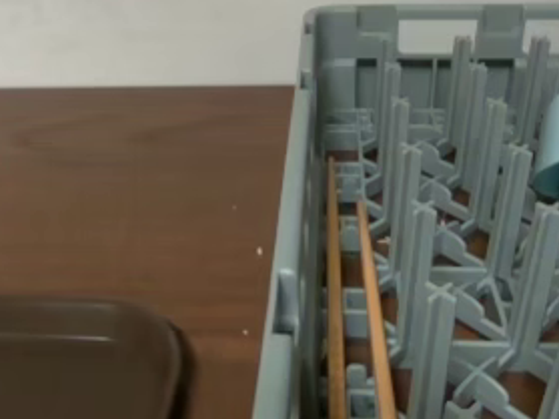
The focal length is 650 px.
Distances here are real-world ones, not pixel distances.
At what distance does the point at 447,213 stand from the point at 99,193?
24.1 centimetres

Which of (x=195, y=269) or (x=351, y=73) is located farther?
(x=351, y=73)

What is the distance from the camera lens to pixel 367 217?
0.408m

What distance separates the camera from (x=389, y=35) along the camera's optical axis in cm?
49.4

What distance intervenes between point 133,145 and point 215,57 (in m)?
0.132

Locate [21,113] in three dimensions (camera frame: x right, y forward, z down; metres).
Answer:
(-0.230, 0.575, -0.086)

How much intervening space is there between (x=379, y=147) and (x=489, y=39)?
12.2cm

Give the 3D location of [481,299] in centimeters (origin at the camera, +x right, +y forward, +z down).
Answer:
(10.6, 34.4, 4.7)

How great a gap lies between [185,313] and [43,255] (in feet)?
0.359

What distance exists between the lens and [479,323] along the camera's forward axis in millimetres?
325

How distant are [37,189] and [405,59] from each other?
295mm

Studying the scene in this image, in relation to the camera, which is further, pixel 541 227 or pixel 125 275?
pixel 125 275

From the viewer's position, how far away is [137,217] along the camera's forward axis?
438 mm

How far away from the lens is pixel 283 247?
24.0 cm

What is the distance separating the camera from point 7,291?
37.8 centimetres

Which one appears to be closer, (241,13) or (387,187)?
(387,187)

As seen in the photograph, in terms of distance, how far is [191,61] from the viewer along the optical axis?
600mm

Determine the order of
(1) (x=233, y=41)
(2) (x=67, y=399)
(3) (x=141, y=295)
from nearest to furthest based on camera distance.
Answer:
(2) (x=67, y=399) < (3) (x=141, y=295) < (1) (x=233, y=41)

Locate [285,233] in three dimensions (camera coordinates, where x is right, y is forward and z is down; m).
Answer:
(0.002, 0.247, 0.009)

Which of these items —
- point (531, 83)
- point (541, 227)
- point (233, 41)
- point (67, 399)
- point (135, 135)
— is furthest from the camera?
point (233, 41)

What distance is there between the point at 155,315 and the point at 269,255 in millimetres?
87

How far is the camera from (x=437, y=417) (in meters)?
0.268

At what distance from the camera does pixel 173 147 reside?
1.700 feet
